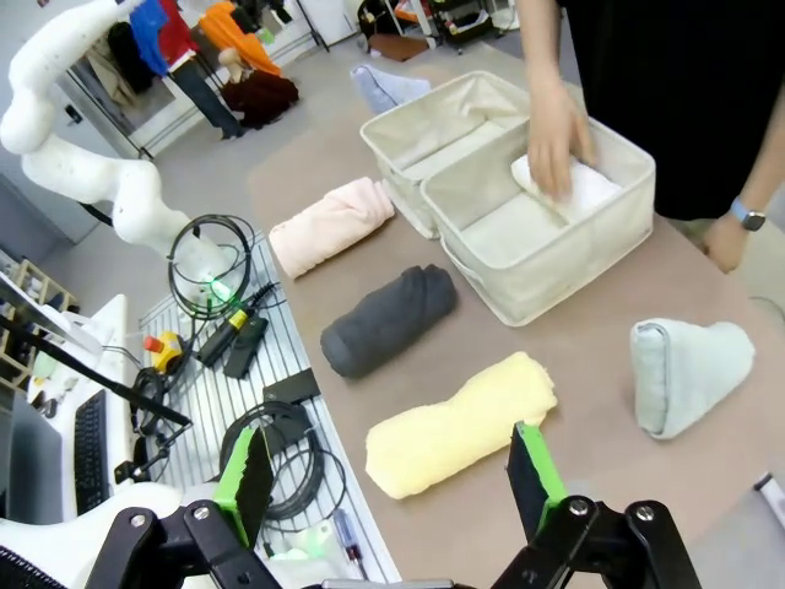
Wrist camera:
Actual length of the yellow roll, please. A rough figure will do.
Probably 24 cm.
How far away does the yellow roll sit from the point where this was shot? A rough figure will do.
The yellow roll sits about 49 cm away.
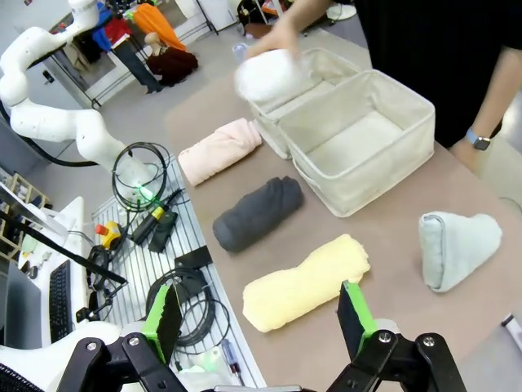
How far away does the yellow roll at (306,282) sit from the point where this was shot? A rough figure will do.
The yellow roll at (306,282) sits about 49 cm away.
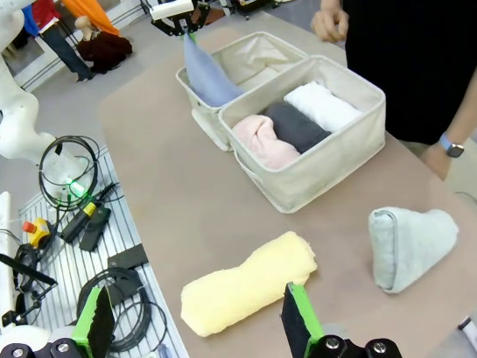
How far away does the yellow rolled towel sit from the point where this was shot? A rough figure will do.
The yellow rolled towel sits about 49 cm away.
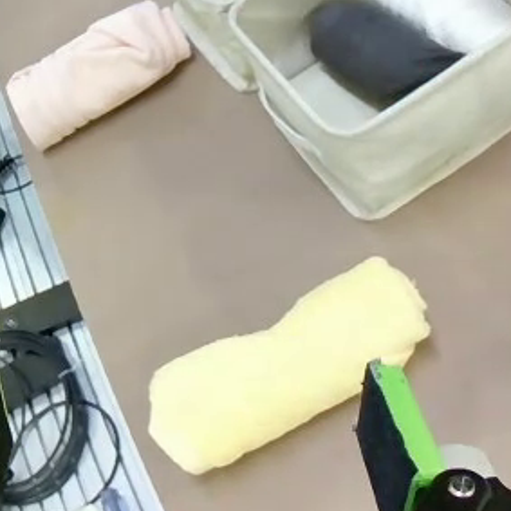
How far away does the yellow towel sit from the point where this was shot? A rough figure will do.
The yellow towel sits about 49 cm away.
